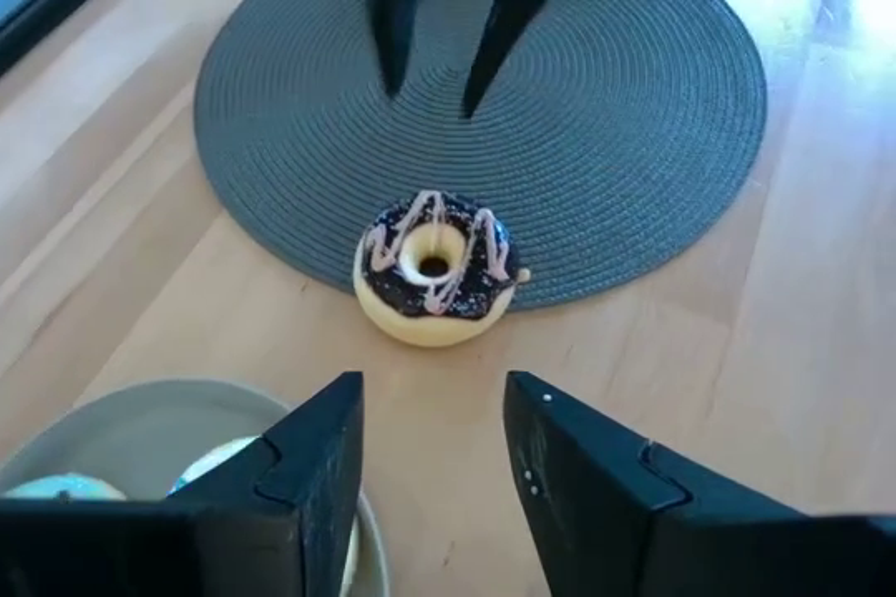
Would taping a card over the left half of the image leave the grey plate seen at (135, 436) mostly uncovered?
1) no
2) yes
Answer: 1
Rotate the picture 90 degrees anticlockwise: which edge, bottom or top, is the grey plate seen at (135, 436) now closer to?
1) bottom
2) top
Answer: 1
